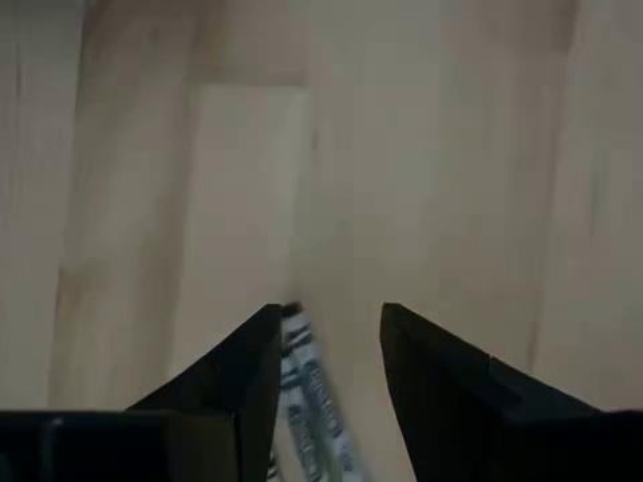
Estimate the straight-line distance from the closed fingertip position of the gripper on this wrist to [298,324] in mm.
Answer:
57

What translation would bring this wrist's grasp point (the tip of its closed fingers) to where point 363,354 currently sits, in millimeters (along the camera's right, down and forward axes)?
(12, 23, 54)

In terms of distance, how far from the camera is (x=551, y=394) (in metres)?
0.064

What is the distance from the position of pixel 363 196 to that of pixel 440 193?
2.8cm

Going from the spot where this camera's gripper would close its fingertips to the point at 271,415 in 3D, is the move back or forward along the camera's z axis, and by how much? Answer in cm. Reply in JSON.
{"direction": "back", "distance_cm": 2.5}

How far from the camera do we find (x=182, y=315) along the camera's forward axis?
0.545 ft

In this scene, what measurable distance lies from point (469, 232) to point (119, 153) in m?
0.137

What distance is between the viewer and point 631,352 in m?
0.159

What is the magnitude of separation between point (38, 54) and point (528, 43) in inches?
7.49

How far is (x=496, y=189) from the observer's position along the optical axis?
161 millimetres

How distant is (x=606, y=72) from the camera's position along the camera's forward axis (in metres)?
0.160

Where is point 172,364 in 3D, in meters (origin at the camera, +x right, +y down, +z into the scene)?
(-0.059, 0.049, 0.166)

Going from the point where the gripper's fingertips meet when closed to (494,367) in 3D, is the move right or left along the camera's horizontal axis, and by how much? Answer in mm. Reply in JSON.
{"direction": "right", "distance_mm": 25}

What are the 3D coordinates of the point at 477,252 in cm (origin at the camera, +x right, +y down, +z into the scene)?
(5.6, 0.4, 16.2)

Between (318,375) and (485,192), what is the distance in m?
0.090

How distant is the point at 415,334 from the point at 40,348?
6.25 inches

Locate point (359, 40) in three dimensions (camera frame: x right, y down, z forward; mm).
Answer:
(14, -75, 164)

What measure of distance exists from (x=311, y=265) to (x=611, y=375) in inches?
4.46

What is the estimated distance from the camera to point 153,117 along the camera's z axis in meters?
0.167

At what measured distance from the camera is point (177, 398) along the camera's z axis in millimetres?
59

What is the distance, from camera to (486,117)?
6.36 inches

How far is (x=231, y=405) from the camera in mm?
58
